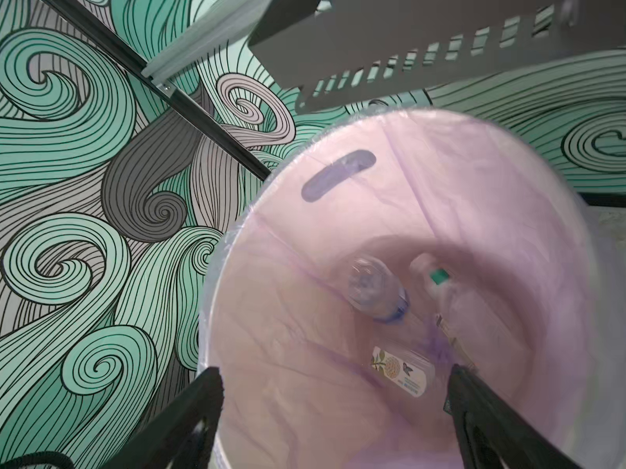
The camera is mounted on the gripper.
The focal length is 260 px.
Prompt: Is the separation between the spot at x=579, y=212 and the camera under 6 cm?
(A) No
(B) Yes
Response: (A) No

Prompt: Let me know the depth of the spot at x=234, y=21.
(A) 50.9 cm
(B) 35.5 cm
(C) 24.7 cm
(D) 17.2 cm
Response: (B) 35.5 cm

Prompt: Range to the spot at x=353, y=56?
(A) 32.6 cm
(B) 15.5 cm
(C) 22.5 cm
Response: (B) 15.5 cm

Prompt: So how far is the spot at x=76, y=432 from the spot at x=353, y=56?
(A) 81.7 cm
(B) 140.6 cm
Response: (A) 81.7 cm

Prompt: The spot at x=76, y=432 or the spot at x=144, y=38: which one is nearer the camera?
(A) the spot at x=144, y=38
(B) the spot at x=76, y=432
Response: (A) the spot at x=144, y=38

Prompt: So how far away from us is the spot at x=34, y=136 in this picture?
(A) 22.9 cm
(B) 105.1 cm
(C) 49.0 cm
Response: (C) 49.0 cm

